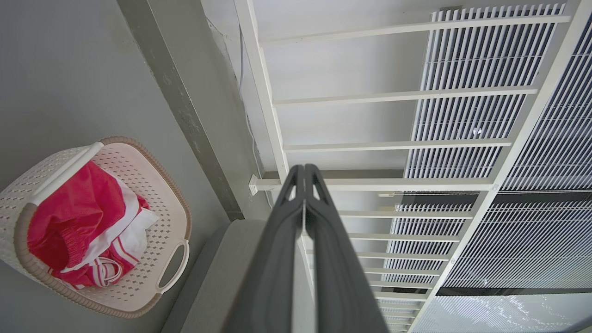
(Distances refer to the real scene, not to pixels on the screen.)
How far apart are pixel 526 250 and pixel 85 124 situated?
6.059 ft

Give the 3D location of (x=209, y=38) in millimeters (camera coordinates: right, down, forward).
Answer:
(-285, -400, 737)

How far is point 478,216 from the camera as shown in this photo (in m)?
0.916

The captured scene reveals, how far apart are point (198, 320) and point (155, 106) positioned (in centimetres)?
55.7

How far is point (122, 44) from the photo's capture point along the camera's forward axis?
50.5 cm

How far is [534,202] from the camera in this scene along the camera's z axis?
0.950 metres

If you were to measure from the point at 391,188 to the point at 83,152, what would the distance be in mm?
950

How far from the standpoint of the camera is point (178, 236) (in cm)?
50.2

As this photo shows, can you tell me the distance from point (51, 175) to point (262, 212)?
3.244ft

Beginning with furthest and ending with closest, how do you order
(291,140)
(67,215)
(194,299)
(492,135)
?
(291,140), (492,135), (194,299), (67,215)

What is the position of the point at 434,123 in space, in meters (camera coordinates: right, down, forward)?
(0.490, -0.128, 0.788)

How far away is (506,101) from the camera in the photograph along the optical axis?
699 mm

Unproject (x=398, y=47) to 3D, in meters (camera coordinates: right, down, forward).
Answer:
(0.382, -0.416, 0.828)

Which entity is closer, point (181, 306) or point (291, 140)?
point (181, 306)

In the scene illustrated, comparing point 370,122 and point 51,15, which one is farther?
point 370,122

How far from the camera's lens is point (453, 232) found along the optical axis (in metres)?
1.106

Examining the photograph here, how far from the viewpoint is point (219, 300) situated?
562mm

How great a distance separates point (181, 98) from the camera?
62.8 centimetres

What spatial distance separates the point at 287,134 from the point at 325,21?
528 millimetres

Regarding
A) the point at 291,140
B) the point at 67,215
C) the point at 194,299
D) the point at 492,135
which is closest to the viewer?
the point at 67,215

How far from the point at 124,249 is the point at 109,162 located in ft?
0.594

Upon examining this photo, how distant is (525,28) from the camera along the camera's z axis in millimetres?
581

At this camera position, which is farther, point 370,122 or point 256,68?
point 370,122
